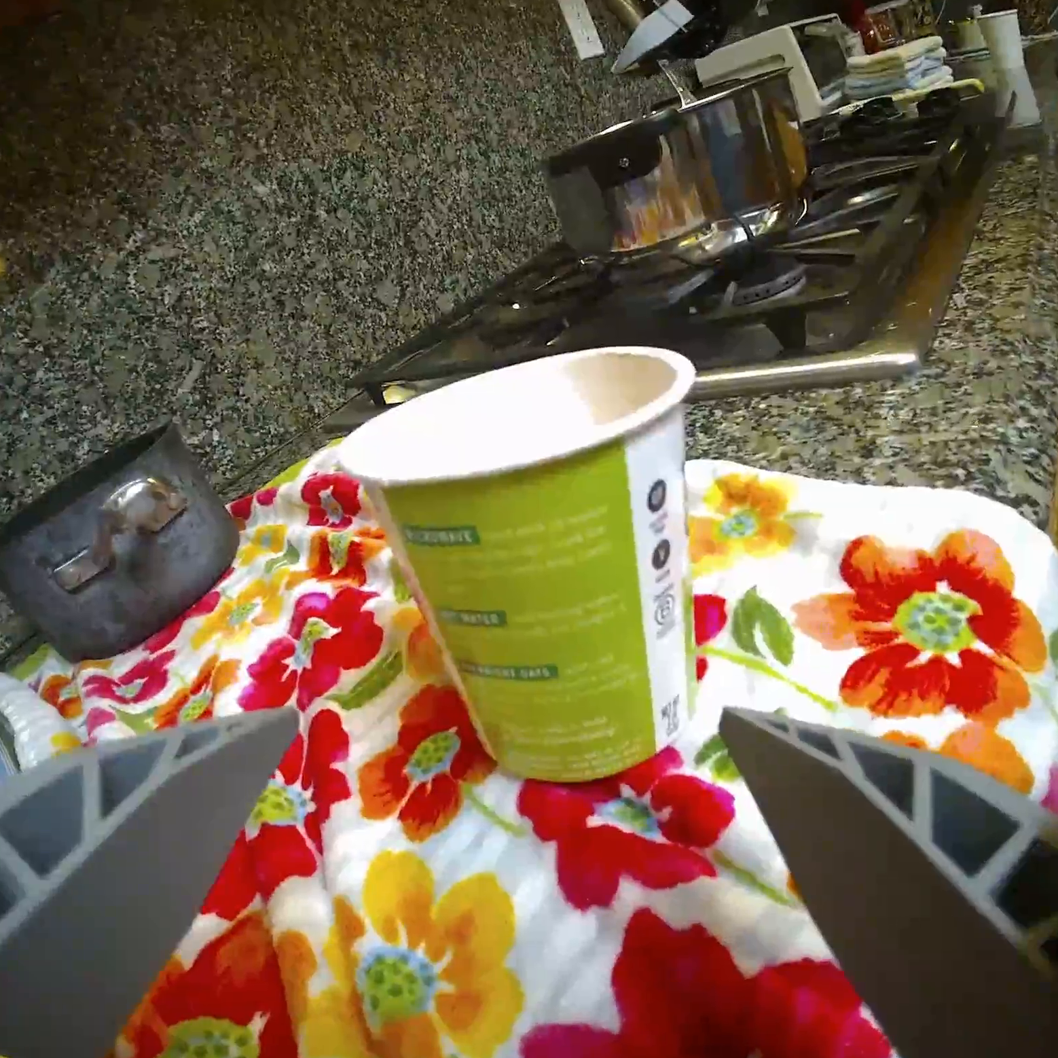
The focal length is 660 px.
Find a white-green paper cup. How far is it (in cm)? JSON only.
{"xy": [540, 558], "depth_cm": 13.4}
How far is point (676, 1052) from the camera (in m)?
0.114
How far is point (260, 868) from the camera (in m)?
0.192
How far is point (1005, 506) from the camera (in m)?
0.196
